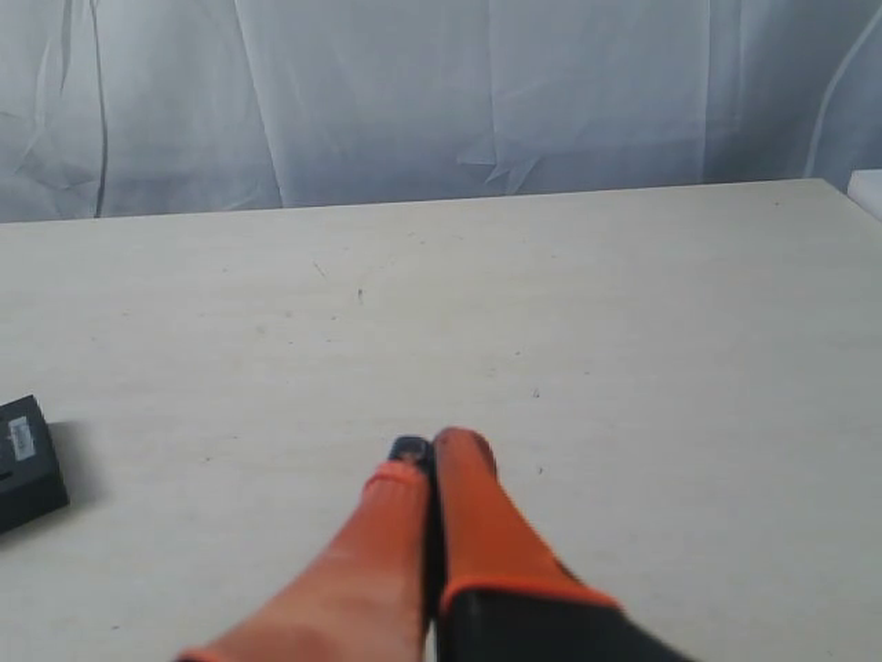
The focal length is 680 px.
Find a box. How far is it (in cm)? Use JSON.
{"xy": [25, 462], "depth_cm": 37.0}
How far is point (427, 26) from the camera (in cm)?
68.8
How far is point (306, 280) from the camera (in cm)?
58.3
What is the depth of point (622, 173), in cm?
76.2
